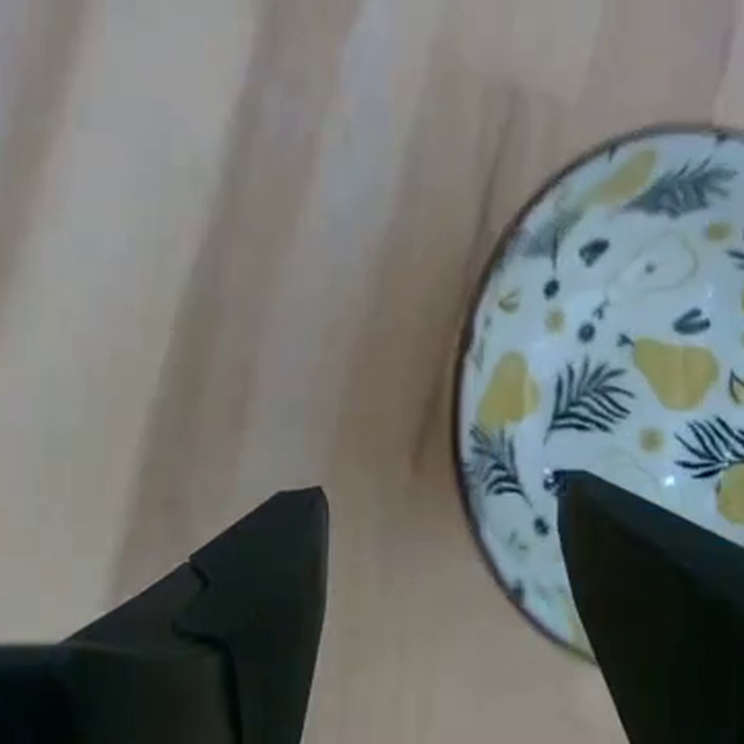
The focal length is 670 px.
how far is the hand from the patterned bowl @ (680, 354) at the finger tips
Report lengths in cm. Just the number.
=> 11.4
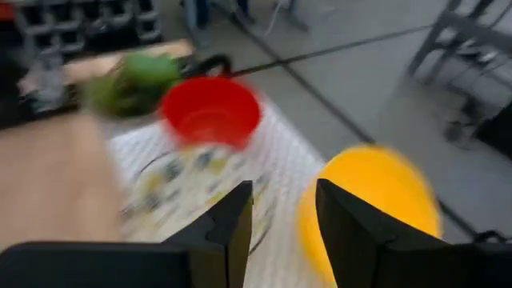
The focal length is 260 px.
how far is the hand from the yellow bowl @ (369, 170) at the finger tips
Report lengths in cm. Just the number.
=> 15.6
